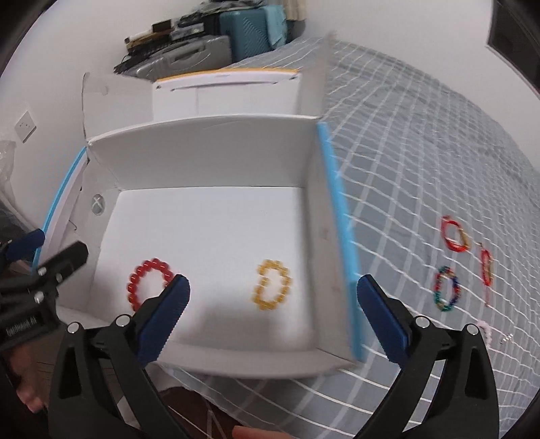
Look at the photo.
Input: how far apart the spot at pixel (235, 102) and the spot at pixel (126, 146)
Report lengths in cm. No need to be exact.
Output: roughly 25 centimeters
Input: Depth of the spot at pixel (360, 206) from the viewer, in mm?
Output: roughly 289 millimeters
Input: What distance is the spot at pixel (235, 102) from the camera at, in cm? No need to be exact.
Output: roughly 39 centimeters
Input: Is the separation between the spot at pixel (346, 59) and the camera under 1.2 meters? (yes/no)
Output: yes
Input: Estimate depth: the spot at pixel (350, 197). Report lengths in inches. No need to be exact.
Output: roughly 12 inches
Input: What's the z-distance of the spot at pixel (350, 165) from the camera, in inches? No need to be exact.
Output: roughly 13 inches
